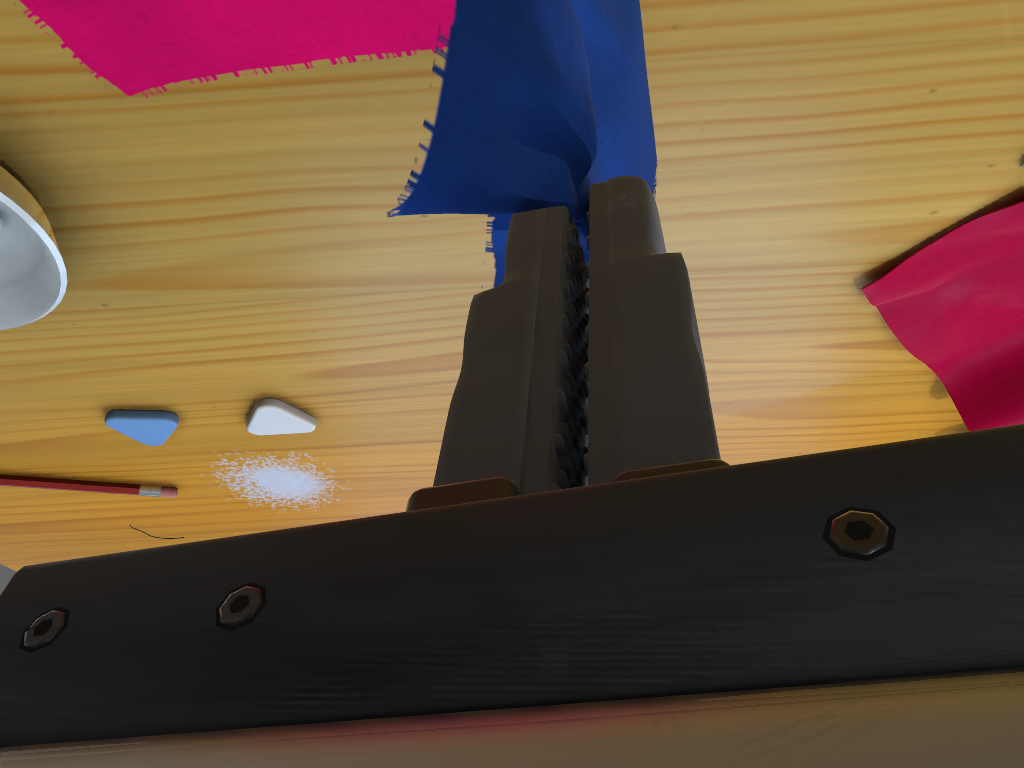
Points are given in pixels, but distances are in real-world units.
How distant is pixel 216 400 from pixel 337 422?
2.67 inches

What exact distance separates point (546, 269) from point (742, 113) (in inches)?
7.14

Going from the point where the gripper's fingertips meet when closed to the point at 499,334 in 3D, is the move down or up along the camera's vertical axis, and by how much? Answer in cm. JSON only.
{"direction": "down", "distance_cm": 2.1}

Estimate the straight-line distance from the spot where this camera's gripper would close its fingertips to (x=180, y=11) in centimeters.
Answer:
15.6

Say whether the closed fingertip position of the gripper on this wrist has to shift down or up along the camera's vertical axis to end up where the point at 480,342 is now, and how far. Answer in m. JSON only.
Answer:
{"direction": "down", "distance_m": 0.022}

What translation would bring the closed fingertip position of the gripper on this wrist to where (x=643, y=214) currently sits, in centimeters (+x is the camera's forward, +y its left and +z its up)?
(-2.1, -0.7, -0.1)

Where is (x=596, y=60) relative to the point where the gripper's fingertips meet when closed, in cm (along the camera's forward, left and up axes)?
(3.1, -0.5, 4.5)

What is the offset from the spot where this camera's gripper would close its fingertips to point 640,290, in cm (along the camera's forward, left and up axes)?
(-3.9, -0.3, -1.5)

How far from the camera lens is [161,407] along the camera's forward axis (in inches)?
17.47

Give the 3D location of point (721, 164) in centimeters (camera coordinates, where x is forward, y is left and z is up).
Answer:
(29.4, -7.7, 8.0)

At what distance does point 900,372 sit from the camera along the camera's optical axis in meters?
0.44

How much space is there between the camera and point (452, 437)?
0.324 feet

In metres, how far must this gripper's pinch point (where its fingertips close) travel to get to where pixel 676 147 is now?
0.15

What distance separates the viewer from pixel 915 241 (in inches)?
13.28

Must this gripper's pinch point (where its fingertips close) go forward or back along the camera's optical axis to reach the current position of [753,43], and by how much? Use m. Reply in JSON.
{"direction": "forward", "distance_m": 0.099}

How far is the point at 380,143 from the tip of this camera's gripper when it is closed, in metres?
0.15

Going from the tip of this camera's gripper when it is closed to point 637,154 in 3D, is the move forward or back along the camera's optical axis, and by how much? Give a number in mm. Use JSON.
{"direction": "forward", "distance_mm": 46}

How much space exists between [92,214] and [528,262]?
0.807ft

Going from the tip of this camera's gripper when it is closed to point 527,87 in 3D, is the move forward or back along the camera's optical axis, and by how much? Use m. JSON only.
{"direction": "back", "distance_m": 0.038}

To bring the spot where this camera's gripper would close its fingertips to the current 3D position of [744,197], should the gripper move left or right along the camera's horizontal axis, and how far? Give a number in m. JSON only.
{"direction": "right", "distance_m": 0.075}
